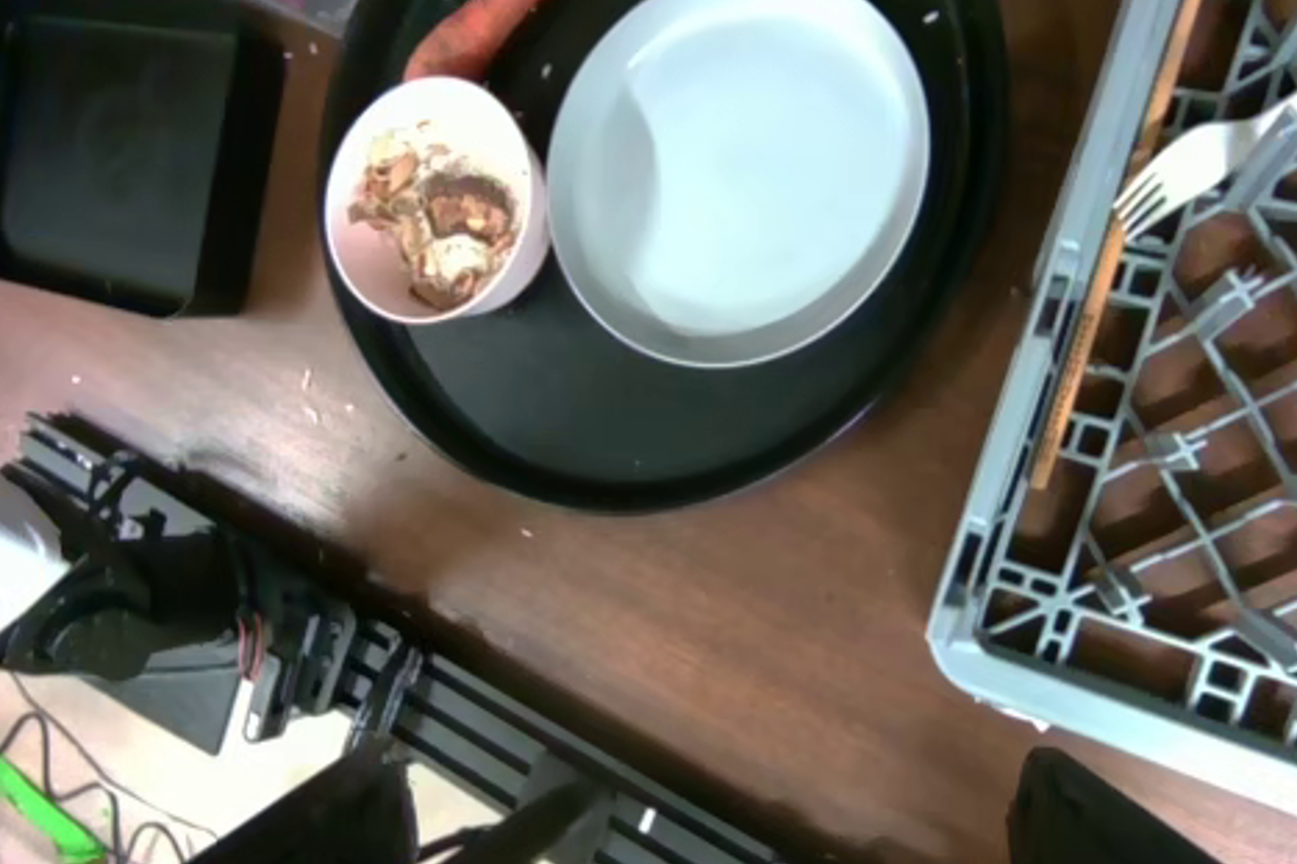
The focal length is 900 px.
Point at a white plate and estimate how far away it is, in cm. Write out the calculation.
Pixel: (740, 140)
Edge pixels: (551, 165), (926, 165)
Size in the image = 926 - 551 = 375 px
True size ≈ 18.3 cm
Distance = focal length * true size / size in the image = 900 * 18.3 / 375 = 43.9 cm
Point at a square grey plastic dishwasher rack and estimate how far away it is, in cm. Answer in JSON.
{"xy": [1276, 601], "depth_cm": 35.6}
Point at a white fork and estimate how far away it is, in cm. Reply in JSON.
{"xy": [1190, 168], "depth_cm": 33.8}
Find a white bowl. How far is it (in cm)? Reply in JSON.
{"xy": [448, 112], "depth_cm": 44.3}
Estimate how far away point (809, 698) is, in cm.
42.5
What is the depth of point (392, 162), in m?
0.459
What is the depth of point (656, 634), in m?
0.451
